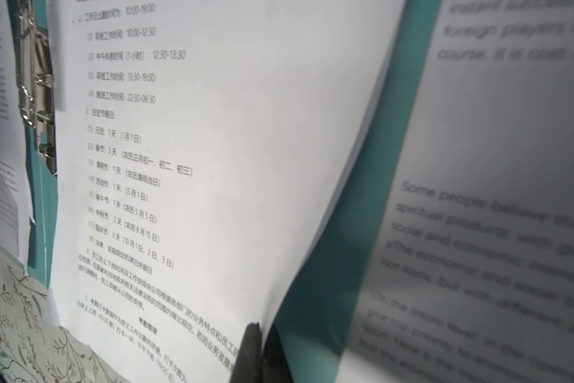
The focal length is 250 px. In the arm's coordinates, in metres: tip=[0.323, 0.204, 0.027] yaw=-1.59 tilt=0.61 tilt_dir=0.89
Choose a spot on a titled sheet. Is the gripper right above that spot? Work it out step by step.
Titled sheet: at (227, 136)
Going straight down, the gripper lands at: (274, 319)
Error right in the picture ≈ -0.018 m
Error up in the picture ≈ 0.074 m
Picture right, in the arm's axes = (cos(yaw), sin(yaw)) = (cos(-1.59), sin(-1.59)) = (-0.019, -1.000)
Picture up, in the arm's axes = (-sin(yaw), cos(yaw)) = (1.000, -0.019)
Move = error right * picture right + error up * picture up = -0.018 * (-0.019, -1.000) + 0.074 * (1.000, -0.019) = (0.074, 0.017) m
Goal = tip + move = (0.323, 0.204) + (0.074, 0.017) = (0.397, 0.221) m
Length of the move = sqrt(0.074^2 + 0.017^2) = 0.076 m
Lined up (within 0.02 m)? 0.076 >= 0.02, so no
